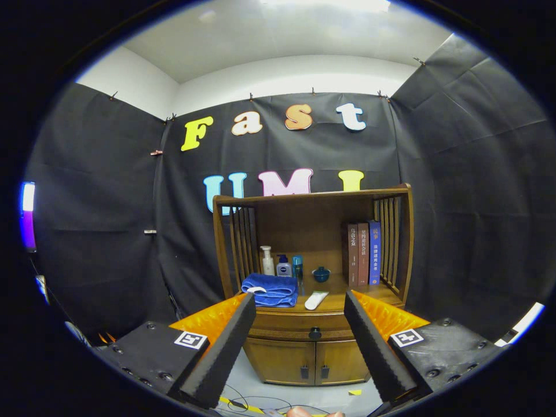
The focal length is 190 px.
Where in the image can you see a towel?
[271,289]

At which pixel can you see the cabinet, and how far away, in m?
[311,347], 0.436 m

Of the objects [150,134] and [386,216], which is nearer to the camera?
[386,216]

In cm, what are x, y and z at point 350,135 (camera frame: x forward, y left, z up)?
(123.3, -51.9, 63.0)

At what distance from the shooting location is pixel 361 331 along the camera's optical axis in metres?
0.082

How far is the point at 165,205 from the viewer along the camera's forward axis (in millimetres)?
1294

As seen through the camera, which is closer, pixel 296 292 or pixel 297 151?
pixel 296 292

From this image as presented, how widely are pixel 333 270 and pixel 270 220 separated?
393 millimetres

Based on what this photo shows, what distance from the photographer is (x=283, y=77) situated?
4.783 ft

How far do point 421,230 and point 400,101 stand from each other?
3.960 feet

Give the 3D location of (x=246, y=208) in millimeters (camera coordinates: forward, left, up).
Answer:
(791, 133, -1)

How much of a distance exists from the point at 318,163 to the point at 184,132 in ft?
3.978

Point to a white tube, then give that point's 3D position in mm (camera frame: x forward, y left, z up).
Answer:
[315,300], at (526, -111, -332)

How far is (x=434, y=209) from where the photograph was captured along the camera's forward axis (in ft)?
2.722

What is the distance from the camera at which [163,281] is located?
1.179 metres

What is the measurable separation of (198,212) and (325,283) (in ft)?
3.328

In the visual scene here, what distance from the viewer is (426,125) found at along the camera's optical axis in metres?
0.840

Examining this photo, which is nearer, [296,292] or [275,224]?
[296,292]

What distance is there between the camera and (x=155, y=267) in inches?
45.08

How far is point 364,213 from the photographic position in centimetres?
78.0
